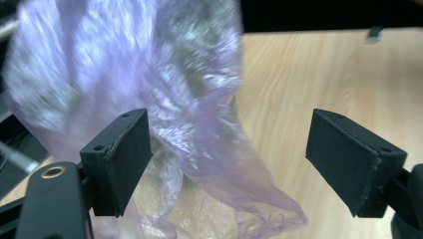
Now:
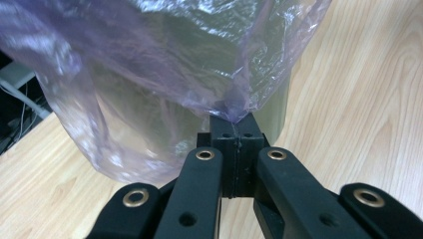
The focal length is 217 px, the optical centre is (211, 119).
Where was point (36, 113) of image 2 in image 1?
[7, 155]
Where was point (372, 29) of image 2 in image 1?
[322, 75]
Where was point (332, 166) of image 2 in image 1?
[302, 185]
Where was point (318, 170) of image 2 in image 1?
[293, 189]
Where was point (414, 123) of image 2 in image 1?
hidden
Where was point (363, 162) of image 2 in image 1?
hidden
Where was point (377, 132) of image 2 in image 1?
hidden
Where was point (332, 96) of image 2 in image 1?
[298, 129]
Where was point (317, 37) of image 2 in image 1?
[283, 81]
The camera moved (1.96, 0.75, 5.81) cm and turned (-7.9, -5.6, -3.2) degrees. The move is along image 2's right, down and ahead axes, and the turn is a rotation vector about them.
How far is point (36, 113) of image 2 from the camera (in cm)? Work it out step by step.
Match in image 1: (7, 155)
Lens distortion: small
Corrected for the turn = (7, 155) rotated by (7.9, 5.6, 3.2) degrees = (45, 113)
Parallax in x = 45 - 36 = 9 px, too small to triangulate
Depth ≈ 155.8 cm
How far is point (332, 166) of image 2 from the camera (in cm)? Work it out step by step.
Match in image 1: (302, 185)
Lens distortion: small
Corrected for the turn = (302, 185) rotated by (7.9, 5.6, 3.2) degrees = (321, 161)
Parallax in x = 321 - 332 = -11 px
Pixels from centre = 321 - 211 = 110 px
Depth = (focal length * move right - pixels from centre * move ahead) / parallax = (217 * 1.96 - 110 * 5.81) / (-11) = (425.32 - 639.1) / (-11) = -213.78 / (-11) = 19.4 cm
